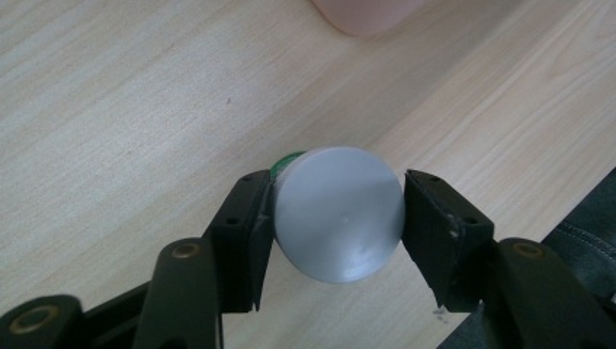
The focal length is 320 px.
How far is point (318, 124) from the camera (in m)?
0.145
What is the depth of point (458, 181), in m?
0.166
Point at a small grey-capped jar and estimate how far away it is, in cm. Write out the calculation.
Location: (337, 214)
Edges: (339, 147), (339, 282)
Apparent size = 282 - 147 = 135 px
Actual size ≈ 3.6 cm
Depth = focal length * actual size / apparent size = 320 * 3.6 / 135 = 8.5 cm
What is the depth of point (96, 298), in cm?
12.6
